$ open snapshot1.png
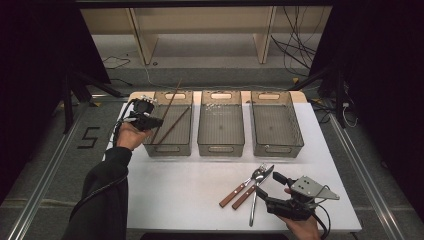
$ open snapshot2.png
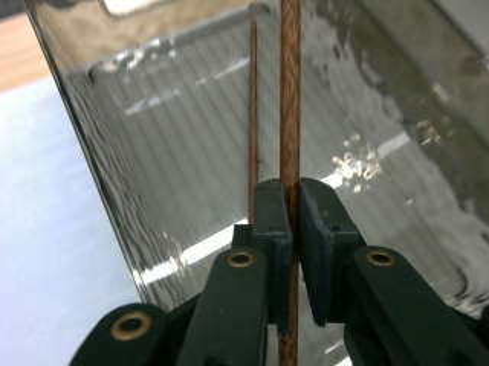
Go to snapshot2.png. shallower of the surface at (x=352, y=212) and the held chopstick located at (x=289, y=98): The held chopstick located at (x=289, y=98).
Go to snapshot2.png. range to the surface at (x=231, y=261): 2.6 inches.
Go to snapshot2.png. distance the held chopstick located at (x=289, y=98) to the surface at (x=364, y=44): 4.9 inches.
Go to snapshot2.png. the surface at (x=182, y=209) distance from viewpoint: 8.2 inches.
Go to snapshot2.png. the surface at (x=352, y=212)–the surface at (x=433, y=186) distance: 1.9 inches.
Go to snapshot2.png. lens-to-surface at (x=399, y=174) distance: 8.0 inches.
